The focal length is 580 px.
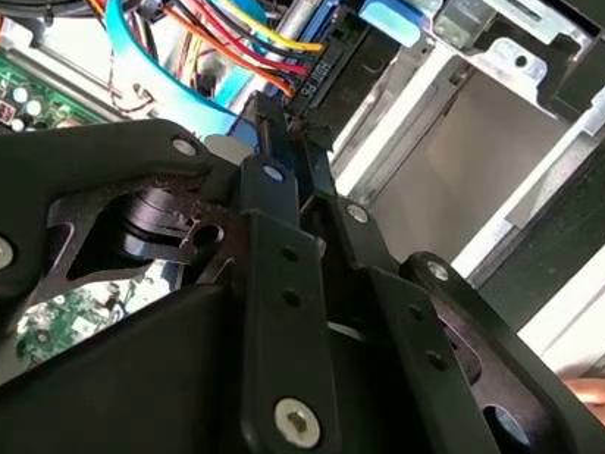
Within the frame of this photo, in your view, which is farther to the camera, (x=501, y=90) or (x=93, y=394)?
(x=501, y=90)

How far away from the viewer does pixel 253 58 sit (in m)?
0.163

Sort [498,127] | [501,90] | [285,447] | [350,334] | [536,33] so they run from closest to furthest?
[285,447] → [350,334] → [536,33] → [498,127] → [501,90]

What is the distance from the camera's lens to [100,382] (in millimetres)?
65

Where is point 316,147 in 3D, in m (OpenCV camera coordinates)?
(0.003, -0.021, 0.152)

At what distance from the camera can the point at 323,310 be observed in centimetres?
8.6

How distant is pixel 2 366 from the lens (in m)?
0.067

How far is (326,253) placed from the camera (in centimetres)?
12.3

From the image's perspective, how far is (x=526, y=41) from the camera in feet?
0.526

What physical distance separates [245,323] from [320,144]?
8.6 centimetres

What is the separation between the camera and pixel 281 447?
0.062 metres

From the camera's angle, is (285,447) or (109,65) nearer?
(285,447)

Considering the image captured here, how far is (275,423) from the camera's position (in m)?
0.064

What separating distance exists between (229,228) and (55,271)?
0.030 metres

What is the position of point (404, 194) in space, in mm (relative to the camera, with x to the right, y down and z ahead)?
(53, -17, 310)

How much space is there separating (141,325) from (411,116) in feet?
0.919

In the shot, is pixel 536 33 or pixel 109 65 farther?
pixel 109 65

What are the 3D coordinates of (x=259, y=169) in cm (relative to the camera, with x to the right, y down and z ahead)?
(-0.9, -1.2, 12.5)

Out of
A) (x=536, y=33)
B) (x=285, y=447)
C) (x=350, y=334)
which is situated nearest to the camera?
(x=285, y=447)

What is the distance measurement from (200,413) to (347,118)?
122mm

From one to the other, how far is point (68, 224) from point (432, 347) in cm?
5.9

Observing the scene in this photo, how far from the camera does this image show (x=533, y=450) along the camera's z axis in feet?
0.329
